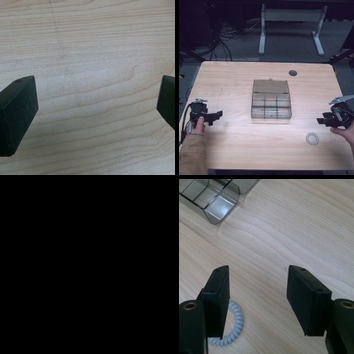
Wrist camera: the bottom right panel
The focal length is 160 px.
Query: depth check: the coil at [231, 324] vs the surface at [283, 245], which is farther
Result: The surface at [283, 245].
Query: What's the distance between the surface at [317, 250] and the coil at [231, 324]?
Result: Around 141 mm, point to point.
Query: Let me know the depth of the surface at [293, 335].
Result: The depth is 182 mm.
Query: How far apart, point to point, are the surface at [293, 335] and the surface at [290, 336]?
Result: Estimated: 4 mm.
